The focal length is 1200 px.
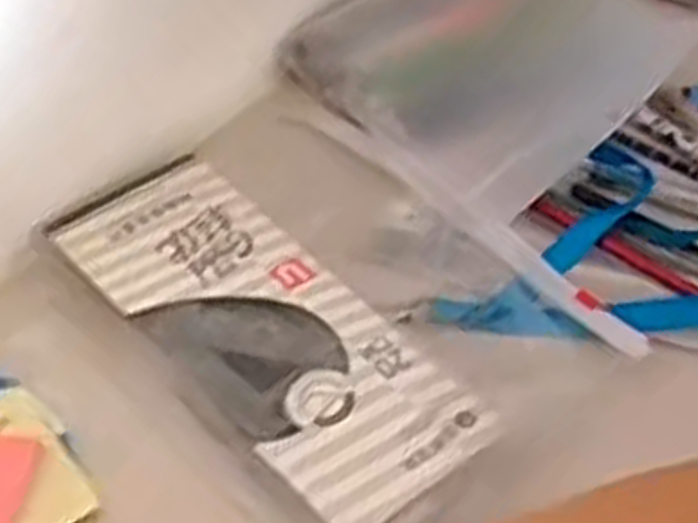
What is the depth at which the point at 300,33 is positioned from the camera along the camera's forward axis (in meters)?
0.628

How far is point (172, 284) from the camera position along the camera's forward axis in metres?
0.528

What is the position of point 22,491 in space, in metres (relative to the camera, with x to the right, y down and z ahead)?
(-0.121, 0.085, 0.476)

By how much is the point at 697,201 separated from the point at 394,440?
20.7 centimetres

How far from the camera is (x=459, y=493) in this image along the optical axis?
460 millimetres

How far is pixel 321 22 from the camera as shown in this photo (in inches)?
24.11

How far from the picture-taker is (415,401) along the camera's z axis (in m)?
0.483

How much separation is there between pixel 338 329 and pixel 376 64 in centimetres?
15.6

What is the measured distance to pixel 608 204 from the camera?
577mm

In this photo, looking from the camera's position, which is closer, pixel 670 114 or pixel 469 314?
pixel 469 314

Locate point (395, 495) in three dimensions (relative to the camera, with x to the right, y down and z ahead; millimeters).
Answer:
(18, 87, 456)

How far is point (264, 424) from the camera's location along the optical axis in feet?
1.591

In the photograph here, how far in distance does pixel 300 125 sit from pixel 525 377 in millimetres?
189

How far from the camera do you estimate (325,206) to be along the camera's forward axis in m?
0.579

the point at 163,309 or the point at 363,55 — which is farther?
the point at 363,55

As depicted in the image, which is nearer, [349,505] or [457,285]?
[349,505]

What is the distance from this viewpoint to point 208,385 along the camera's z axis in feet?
1.638

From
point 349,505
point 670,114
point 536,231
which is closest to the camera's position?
point 349,505

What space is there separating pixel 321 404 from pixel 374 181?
0.137 metres

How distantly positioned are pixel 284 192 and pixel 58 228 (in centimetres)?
10.5

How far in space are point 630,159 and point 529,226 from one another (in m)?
0.069

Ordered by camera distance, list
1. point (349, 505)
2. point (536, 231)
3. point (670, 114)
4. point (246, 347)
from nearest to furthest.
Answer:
point (349, 505), point (246, 347), point (536, 231), point (670, 114)

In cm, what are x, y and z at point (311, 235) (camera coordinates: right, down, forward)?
(-1.7, -1.3, 57.3)
